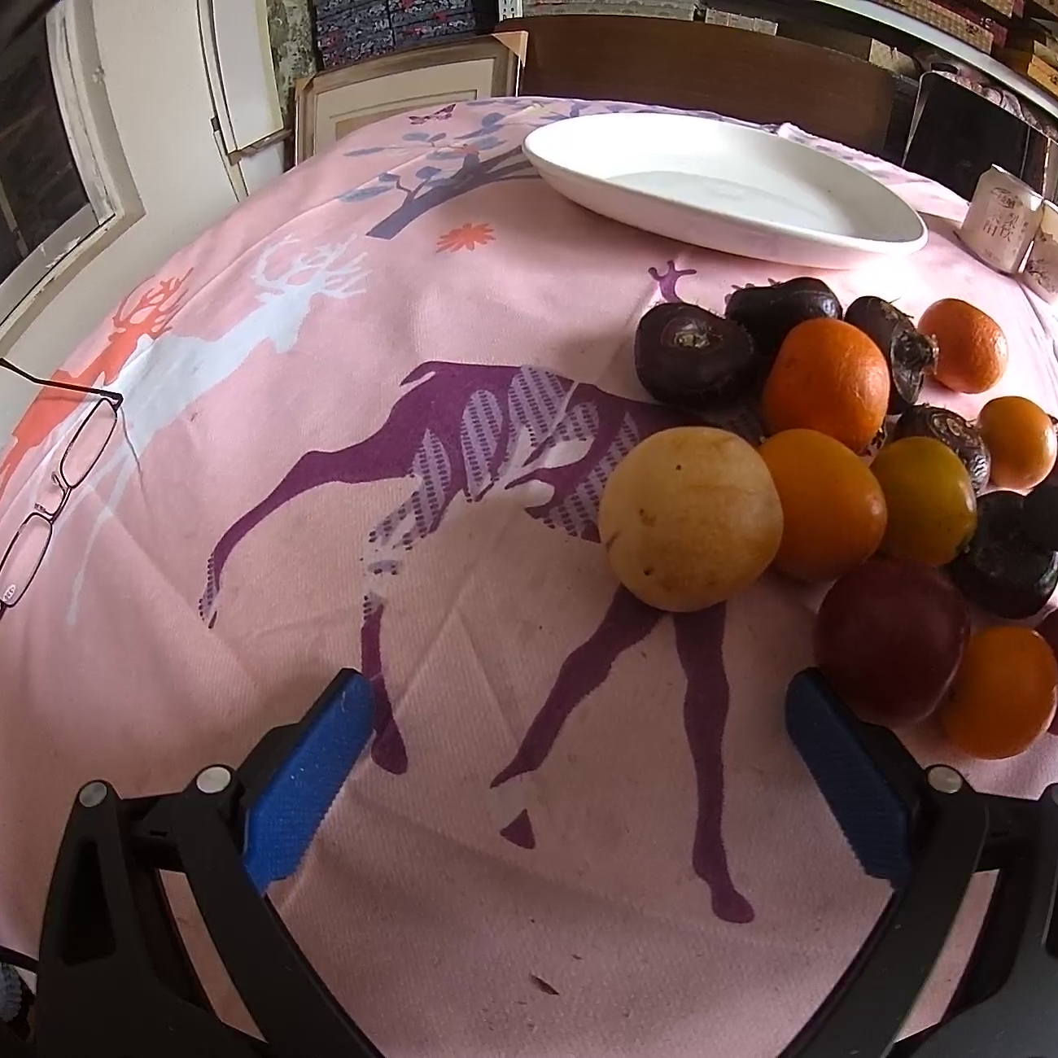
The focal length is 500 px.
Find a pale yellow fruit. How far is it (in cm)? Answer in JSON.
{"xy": [692, 523], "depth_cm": 9.8}
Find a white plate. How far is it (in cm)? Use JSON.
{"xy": [719, 185], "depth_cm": 27.8}
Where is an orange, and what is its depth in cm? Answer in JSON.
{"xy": [828, 383], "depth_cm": 12.1}
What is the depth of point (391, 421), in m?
0.157
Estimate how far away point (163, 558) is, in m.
0.129
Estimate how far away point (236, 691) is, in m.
0.108
